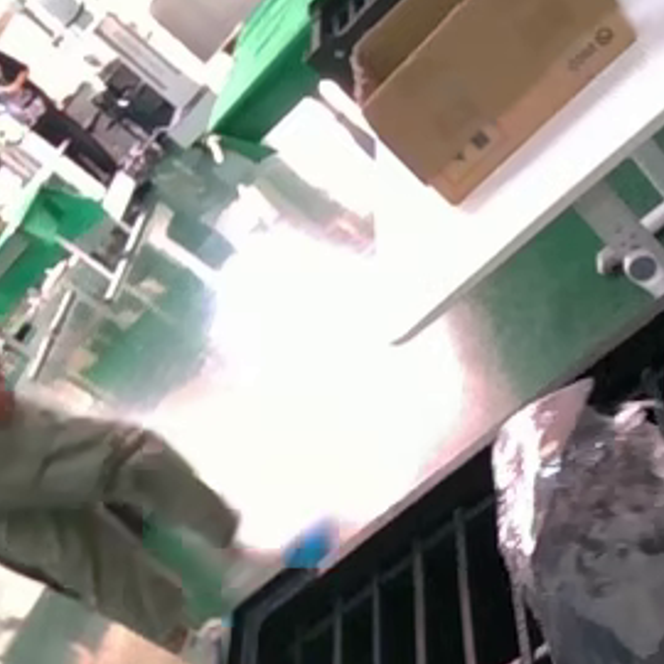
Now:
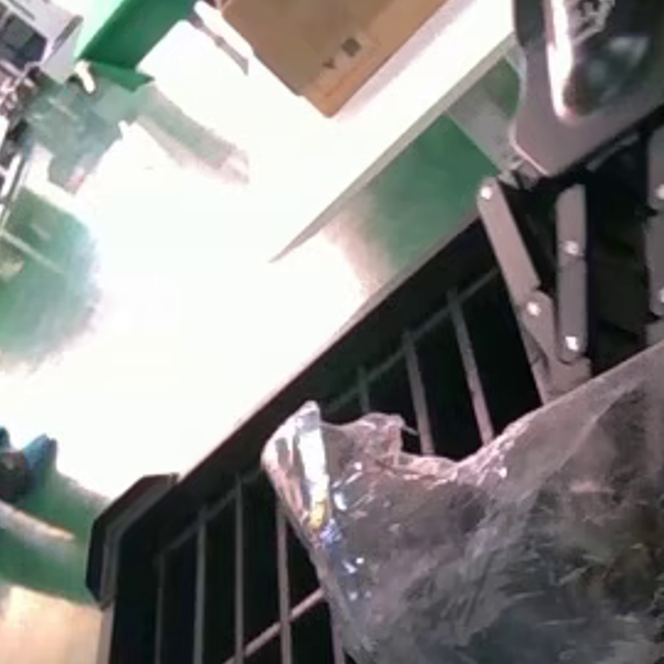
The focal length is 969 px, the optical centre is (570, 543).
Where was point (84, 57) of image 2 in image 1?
[215, 132]
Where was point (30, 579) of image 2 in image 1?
[131, 619]
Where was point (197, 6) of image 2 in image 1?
[322, 84]
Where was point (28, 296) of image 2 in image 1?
[145, 345]
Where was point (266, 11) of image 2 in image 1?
[400, 105]
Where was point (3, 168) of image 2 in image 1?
[128, 225]
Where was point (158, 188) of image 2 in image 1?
[271, 247]
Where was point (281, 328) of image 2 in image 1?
[384, 387]
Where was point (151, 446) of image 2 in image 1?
[254, 496]
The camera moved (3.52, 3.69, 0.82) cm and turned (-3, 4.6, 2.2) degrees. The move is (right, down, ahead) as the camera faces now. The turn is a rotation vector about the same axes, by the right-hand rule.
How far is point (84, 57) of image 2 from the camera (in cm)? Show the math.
In image 1: (215, 132)
Lens distortion: too large to triangulate
Depth by eye ≈ 255.1 cm
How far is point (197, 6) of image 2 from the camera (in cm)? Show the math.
In image 1: (322, 84)
Lens distortion: too large to triangulate
Depth by eye ≈ 256.2 cm
